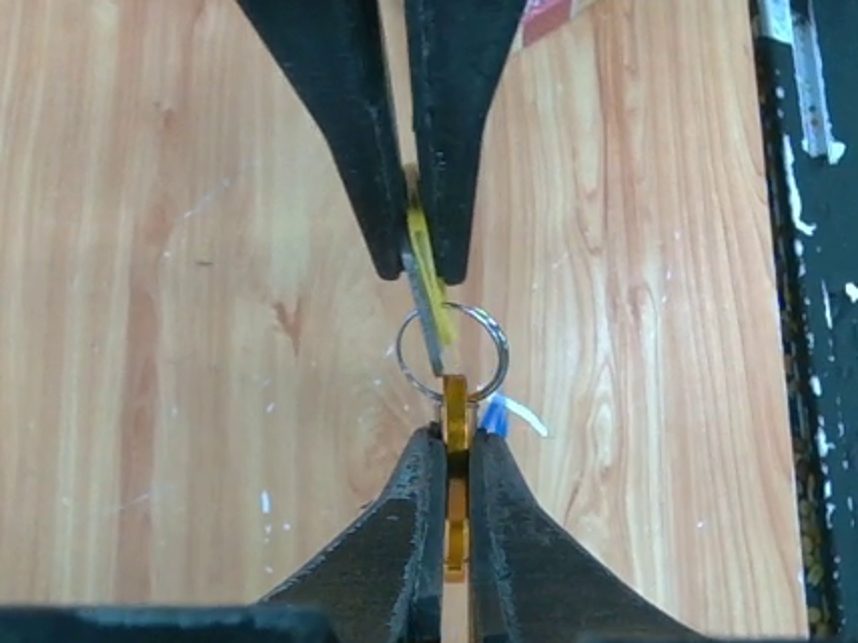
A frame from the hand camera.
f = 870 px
After going 0.0093 m forward, am I still short of the yellow-headed key located at (421, 285)? (Y/N)

Y.

how much to nudge the hand left or right for the yellow-headed key located at (421, 285)

Left 0.007 m.

